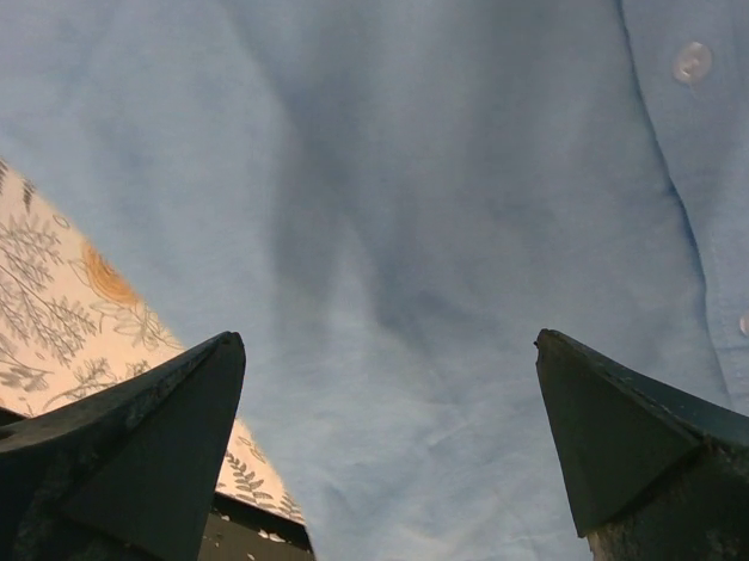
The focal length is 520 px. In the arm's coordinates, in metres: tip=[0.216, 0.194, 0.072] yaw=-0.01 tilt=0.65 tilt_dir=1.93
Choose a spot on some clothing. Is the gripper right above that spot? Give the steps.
Clothing: at (388, 178)
Spot straight below the gripper: (432, 284)
Offset right in the picture: about -0.017 m
Offset up in the picture: about 0.042 m
Picture right, in the arm's axes = (cos(yaw), sin(yaw)) = (cos(-0.01), sin(-0.01)) = (1.000, -0.010)
Picture up, in the arm's axes = (-sin(yaw), cos(yaw)) = (0.010, 1.000)
Move = offset right * picture right + offset up * picture up = -0.017 * (1.000, -0.010) + 0.042 * (0.010, 1.000) = (-0.017, 0.042) m
Target = tip + move = (0.216, 0.194) + (-0.017, 0.042) = (0.199, 0.236) m
Distance to move = sqrt((-0.017)^2 + 0.042^2) = 0.045 m
Lined up (within 0.02 m)? 0.045 >= 0.02, so no
